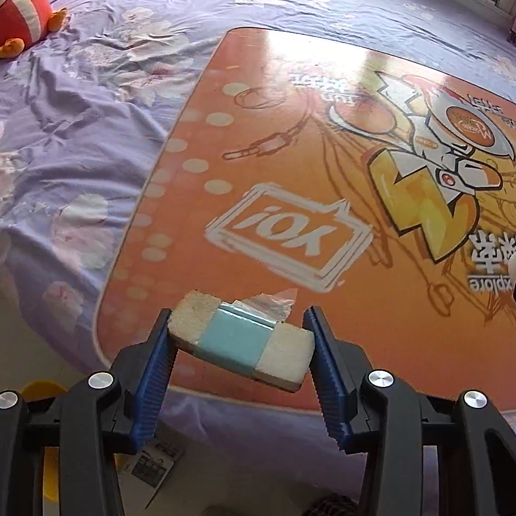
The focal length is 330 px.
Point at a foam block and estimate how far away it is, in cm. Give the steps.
Pixel: (235, 337)
Edges: (229, 370), (251, 310)
Size in the image = √((251 − 229)² + (370 − 310)²) = 64 px
Real size ≈ 2.1 cm
Depth = focal length × real size / size in the image = 330 × 2.1 / 64 = 10.8 cm
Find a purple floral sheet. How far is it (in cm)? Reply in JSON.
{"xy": [29, 160], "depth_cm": 52.9}
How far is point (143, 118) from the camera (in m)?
0.604
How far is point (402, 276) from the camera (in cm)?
18.6
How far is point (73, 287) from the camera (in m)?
0.416
